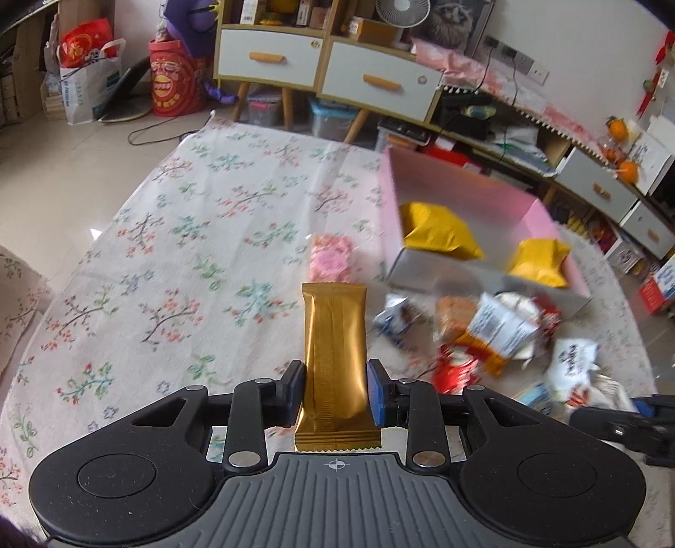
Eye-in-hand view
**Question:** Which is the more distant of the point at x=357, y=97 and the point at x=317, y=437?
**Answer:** the point at x=357, y=97

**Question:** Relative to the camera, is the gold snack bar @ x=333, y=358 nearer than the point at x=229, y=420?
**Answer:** no

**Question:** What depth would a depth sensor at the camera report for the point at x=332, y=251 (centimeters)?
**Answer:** 26.3 cm

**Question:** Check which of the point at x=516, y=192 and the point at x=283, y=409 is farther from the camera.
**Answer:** the point at x=516, y=192

